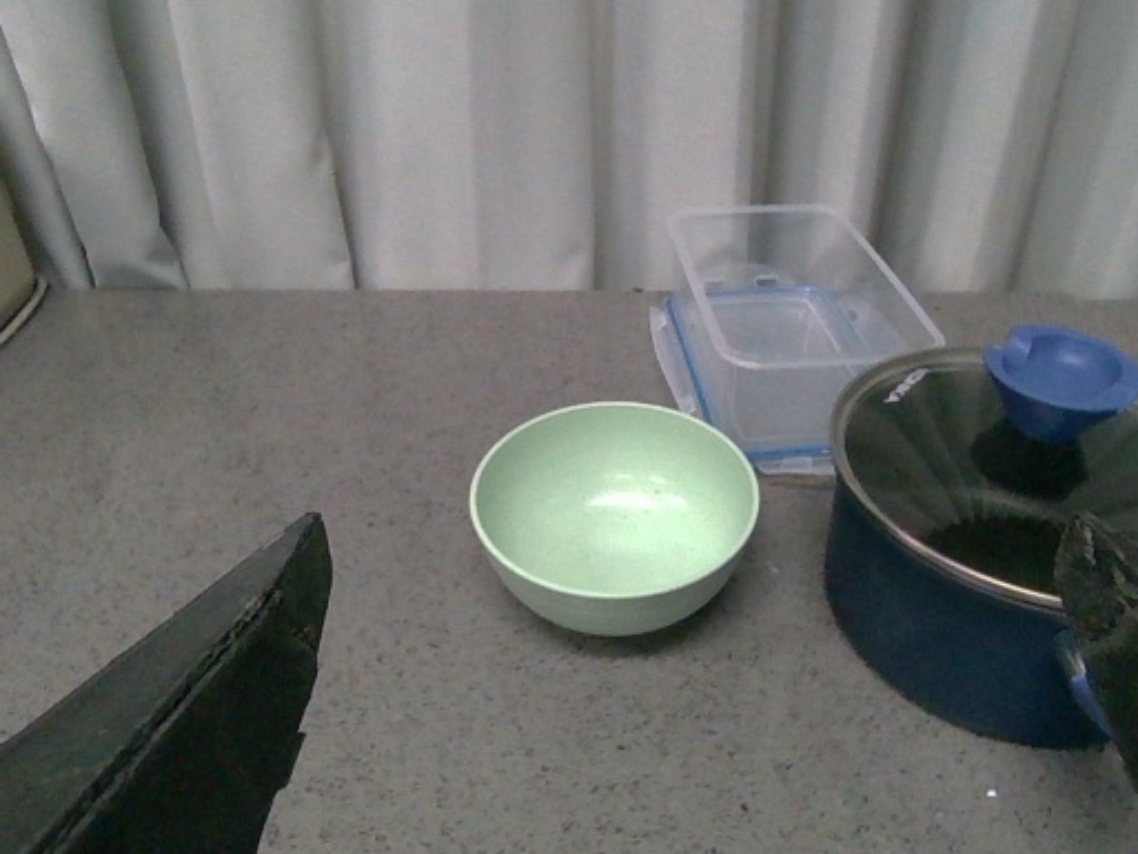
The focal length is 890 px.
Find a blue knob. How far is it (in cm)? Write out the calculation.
Position in the image: (1065, 380)
Edge pixels: (1005, 410), (1110, 344)
Size in the image = sqrt((1110 - 1005)^2 + (410 - 344)^2) = 124 px
Physical size ≈ 4.6 cm
Distance from the camera = focal length * physical size / size in the image = 890 * 4.6 / 124 = 33.0 cm
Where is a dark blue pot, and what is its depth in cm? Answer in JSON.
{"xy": [937, 624], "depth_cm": 33.7}
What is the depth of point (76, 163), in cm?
63.0
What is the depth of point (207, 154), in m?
0.633
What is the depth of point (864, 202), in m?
0.664
